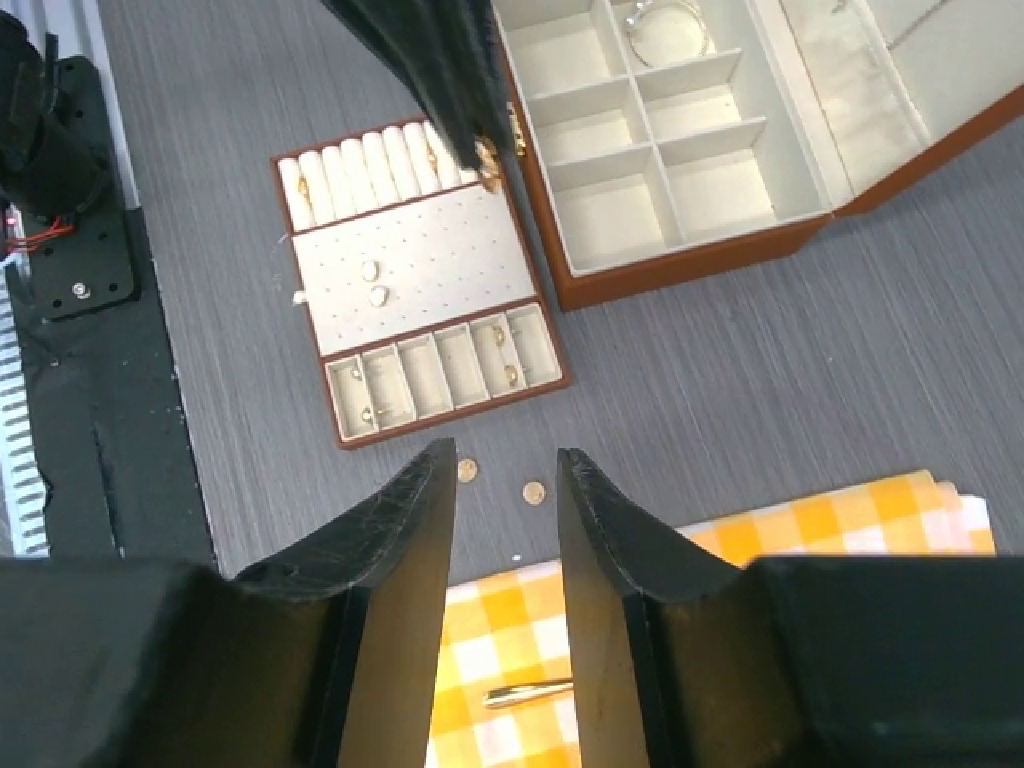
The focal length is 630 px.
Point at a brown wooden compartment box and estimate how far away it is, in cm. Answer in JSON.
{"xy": [680, 168], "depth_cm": 44.8}
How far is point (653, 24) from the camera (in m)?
0.469
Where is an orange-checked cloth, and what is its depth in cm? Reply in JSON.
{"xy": [503, 636], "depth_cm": 39.5}
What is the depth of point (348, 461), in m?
0.420
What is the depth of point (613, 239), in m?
0.440
